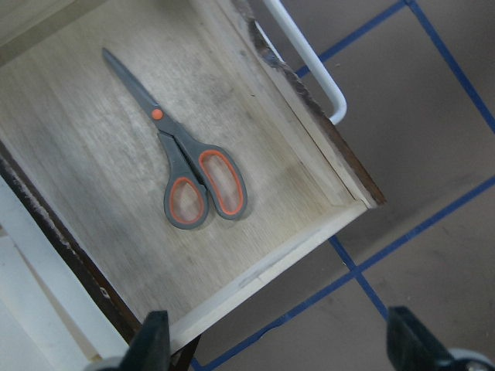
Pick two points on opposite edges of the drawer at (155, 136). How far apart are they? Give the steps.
True span ~ 21.6 cm
Endpoints: (38, 221), (271, 52)
Span in the image = sqrt((271 - 38)**2 + (221 - 52)**2) = 288 px
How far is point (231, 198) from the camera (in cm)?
33.8
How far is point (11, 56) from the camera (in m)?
0.326
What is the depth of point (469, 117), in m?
0.433
